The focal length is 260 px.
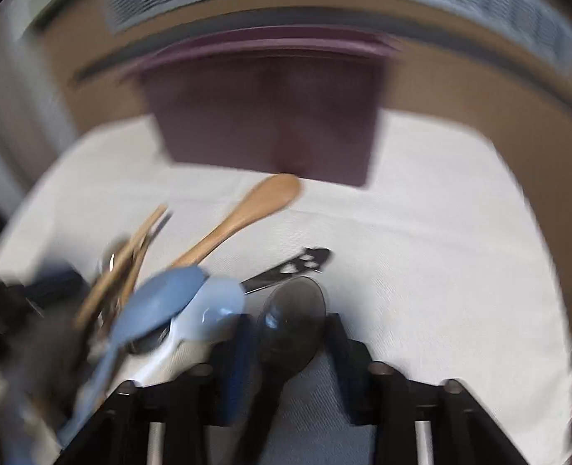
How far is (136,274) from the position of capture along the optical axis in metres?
0.15

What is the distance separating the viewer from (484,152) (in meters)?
0.22

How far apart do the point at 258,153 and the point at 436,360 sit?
181 mm

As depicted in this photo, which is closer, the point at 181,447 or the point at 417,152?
the point at 181,447

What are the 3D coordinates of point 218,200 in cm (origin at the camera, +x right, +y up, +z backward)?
(-5.1, 2.5, -18.9)

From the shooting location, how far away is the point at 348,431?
92 millimetres

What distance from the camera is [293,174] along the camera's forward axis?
194 millimetres

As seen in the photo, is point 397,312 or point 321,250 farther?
point 321,250

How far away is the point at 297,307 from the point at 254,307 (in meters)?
0.03

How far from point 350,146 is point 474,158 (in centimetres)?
17.2

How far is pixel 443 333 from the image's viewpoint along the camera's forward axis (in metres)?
0.12

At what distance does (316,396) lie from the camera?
105mm

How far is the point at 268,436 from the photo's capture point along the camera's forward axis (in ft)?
0.31

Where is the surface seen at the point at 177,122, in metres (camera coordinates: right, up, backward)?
(-0.087, 0.090, -0.181)

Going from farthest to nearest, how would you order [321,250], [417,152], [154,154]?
[154,154] > [417,152] > [321,250]

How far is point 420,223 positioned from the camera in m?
0.16

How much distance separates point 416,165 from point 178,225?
20.4 centimetres

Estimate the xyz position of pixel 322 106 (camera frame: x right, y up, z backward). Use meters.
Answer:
(0.022, 0.075, -0.139)

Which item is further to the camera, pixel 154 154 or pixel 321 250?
pixel 154 154

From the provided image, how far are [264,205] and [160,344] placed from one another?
0.363ft

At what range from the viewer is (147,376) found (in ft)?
0.37

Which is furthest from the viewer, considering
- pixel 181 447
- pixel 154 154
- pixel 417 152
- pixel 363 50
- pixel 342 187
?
pixel 154 154

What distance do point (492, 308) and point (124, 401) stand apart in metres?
0.20
